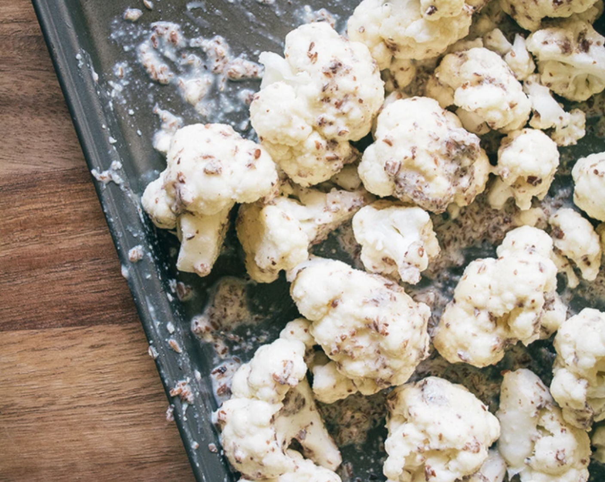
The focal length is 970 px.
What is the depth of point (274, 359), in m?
0.32
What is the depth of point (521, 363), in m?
0.35
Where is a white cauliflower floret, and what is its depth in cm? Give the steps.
Position in the image: (316, 102)
Edge pixels: (296, 182), (333, 30)
Size in pixels = sqrt((333 - 296)^2 + (182 - 30)^2) = 156 px
Actual size: about 5.2 cm
Depth = focal length * actual size / size in pixels = 970 * 5.2 / 156 = 32.3 cm
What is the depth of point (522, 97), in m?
0.33
